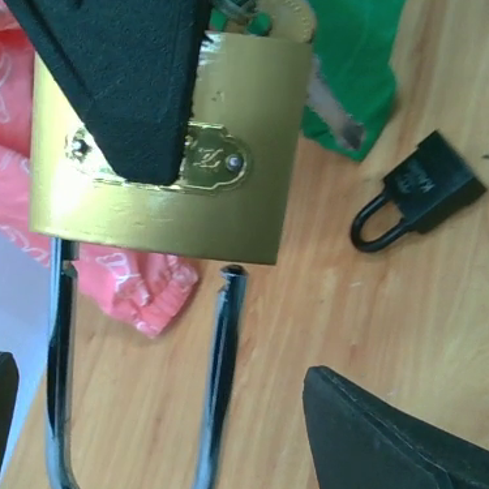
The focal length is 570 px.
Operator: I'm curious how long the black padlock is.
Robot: 3 in
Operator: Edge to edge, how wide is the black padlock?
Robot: 2 in
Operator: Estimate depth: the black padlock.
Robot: 14 in
